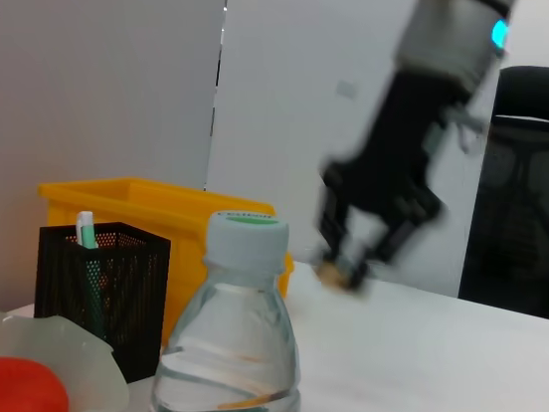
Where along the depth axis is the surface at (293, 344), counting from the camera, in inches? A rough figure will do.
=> 10 in
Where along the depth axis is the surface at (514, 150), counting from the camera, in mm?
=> 2159 mm
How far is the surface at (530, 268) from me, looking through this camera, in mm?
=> 2078 mm
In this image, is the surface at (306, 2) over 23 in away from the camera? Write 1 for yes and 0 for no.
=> 1
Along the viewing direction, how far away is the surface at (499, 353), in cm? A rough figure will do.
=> 62 cm
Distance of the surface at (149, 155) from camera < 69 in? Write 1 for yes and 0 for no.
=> 1
